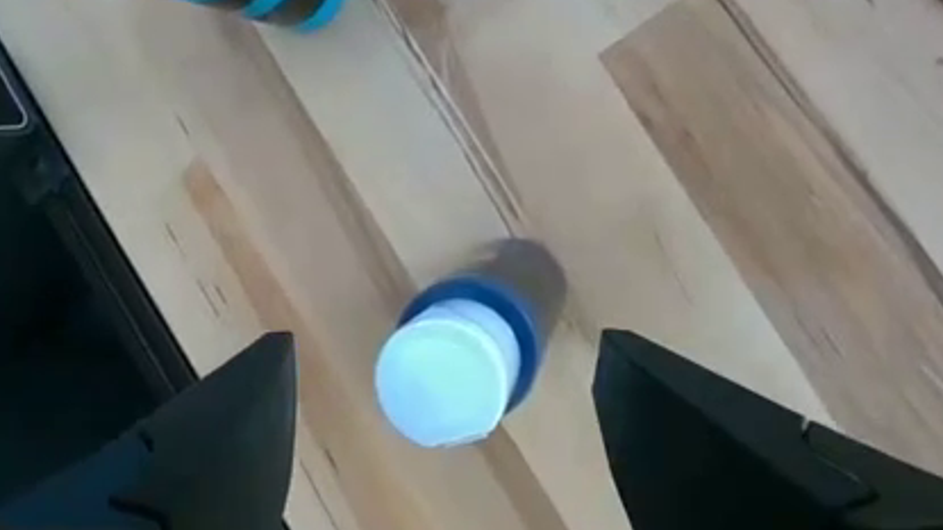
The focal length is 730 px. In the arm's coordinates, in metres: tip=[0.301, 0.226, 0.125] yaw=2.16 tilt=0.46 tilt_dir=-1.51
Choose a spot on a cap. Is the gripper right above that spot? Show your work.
Cap: at (451, 353)
Where the gripper would land: (582, 240)
Error right in the picture ≈ -0.011 m
Error up in the picture ≈ -0.009 m
Picture right, in the arm's axes = (cos(yaw), sin(yaw)) = (cos(2.16), sin(2.16)) = (-0.556, 0.831)
Picture up, in the arm's axes = (-sin(yaw), cos(yaw)) = (-0.831, -0.556)
Move = error right · picture right + error up · picture up = -0.011 · (-0.556, 0.831) + (-0.009) · (-0.831, -0.556) = (0.014, -0.004) m
New position = tip + move = (0.301, 0.226) + (0.014, -0.004) = (0.315, 0.222) m
Distance to move = √(0.014² + (-0.004)²) = 0.015 m
Lined up (within 0.02 m)? 0.015 < 0.02, so yes
